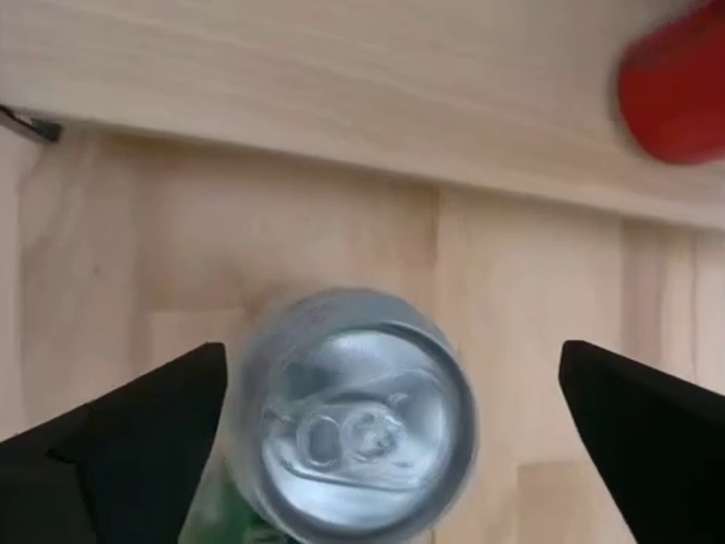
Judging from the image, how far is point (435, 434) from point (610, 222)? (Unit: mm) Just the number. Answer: 210
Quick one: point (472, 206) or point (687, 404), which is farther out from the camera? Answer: point (472, 206)
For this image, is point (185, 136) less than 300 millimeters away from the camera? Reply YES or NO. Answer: YES.
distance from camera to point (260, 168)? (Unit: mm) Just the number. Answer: 221
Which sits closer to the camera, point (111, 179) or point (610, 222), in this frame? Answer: point (111, 179)
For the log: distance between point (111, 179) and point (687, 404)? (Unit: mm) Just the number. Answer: 211
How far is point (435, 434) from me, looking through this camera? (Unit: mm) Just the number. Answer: 108
